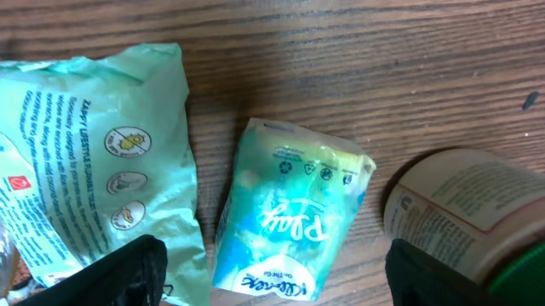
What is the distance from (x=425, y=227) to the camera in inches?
4.26

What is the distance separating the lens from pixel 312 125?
124 millimetres

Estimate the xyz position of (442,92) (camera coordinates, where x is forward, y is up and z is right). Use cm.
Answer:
(12.3, 2.8, 7.6)

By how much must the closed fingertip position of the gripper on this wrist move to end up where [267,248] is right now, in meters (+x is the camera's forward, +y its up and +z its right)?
(0.016, -0.005, -0.001)

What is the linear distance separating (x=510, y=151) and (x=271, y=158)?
0.13 m

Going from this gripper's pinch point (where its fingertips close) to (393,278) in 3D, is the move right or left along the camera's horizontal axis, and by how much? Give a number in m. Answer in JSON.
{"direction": "right", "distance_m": 0.041}

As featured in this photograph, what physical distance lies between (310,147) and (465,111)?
83mm

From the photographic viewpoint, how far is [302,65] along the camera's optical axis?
0.374 ft

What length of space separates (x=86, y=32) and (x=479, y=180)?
15.9cm

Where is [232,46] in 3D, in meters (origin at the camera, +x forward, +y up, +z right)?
(0.109, 0.043, -0.016)

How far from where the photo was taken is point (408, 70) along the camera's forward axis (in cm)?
11.9

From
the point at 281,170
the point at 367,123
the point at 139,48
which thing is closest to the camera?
the point at 139,48

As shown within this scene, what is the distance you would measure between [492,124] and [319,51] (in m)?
0.09

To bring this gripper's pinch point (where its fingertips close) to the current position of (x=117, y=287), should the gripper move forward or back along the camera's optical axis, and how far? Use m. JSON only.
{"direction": "back", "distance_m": 0.023}

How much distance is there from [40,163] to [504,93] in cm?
18.6

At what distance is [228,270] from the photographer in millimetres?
115

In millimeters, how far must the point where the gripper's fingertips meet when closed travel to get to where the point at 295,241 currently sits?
20

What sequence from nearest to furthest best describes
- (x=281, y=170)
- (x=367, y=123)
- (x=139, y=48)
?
(x=139, y=48) → (x=281, y=170) → (x=367, y=123)

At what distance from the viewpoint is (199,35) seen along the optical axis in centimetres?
10.7

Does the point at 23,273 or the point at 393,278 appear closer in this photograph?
the point at 393,278

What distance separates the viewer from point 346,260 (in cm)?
15.4

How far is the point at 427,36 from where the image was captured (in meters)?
0.11

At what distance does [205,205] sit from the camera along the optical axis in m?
0.13

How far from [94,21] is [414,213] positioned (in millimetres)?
148

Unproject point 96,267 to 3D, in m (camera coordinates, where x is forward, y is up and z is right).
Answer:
(0.068, -0.028, -0.044)

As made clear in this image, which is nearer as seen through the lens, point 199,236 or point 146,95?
point 146,95
